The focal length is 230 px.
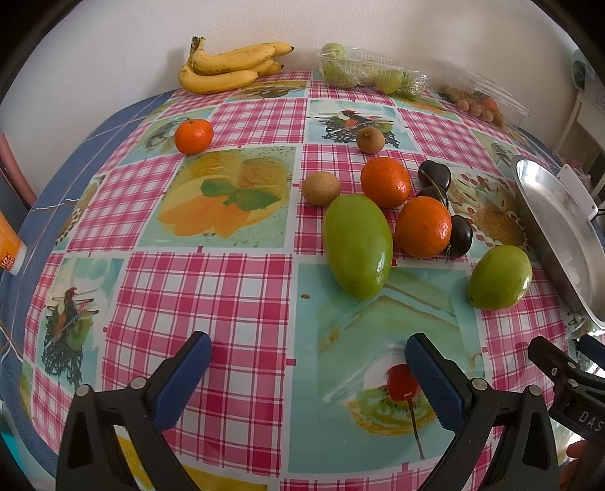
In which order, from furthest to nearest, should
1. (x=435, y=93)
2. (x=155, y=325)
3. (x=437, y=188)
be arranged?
1. (x=435, y=93)
2. (x=437, y=188)
3. (x=155, y=325)

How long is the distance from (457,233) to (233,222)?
0.143 meters

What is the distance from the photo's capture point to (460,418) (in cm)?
4.9

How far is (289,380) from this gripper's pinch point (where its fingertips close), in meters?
0.037

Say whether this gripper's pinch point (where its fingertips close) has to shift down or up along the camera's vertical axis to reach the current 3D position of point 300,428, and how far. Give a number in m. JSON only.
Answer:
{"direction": "down", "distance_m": 0.040}

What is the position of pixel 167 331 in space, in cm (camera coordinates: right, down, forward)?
(-7.8, 3.7, 11.0)

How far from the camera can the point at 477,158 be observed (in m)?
0.204

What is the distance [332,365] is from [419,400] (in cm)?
4.9

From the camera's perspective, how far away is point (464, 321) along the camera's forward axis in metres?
0.112

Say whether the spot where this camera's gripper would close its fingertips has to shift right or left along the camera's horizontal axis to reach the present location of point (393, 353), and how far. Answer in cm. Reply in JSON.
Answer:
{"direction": "right", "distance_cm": 4.4}

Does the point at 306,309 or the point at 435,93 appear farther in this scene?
the point at 435,93

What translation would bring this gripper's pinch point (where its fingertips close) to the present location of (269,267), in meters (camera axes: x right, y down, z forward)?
(-0.021, -0.034, 0.000)

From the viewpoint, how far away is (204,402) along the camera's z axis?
0.093 m

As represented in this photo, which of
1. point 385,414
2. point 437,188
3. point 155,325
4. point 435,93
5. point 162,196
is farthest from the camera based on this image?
point 435,93

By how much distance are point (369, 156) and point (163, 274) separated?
0.618 feet

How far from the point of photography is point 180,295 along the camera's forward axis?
0.399 ft

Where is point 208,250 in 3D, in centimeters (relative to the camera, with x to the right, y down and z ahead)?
(-6.2, -1.0, 13.7)

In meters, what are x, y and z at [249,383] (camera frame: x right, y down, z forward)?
(-0.027, 0.057, 0.099)

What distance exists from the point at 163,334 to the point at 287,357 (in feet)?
0.236

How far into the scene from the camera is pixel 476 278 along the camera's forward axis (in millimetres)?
107

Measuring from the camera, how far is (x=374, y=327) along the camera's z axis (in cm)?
11.3

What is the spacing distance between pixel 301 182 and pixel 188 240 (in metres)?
0.091

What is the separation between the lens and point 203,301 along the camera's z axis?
12.0cm

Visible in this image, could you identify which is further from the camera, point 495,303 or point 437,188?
point 437,188

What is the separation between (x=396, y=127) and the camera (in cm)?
21.7

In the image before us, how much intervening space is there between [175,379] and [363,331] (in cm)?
8.9
